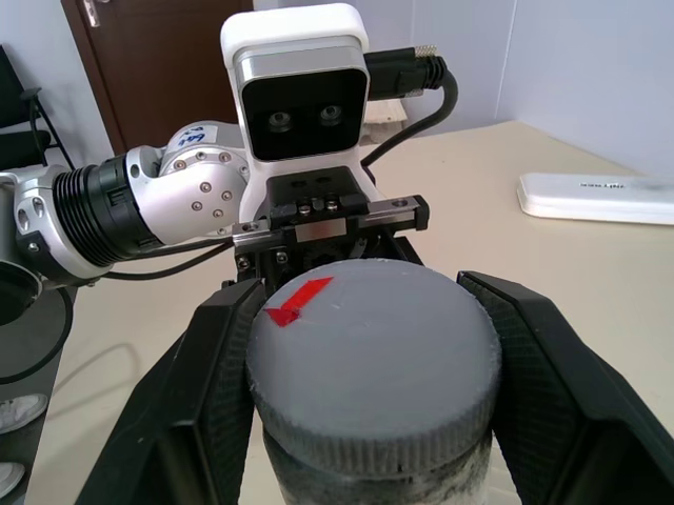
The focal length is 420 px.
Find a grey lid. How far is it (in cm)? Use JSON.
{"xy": [375, 386], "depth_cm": 6.9}
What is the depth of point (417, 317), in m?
0.081
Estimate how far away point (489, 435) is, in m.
0.075
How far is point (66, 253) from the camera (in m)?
0.226
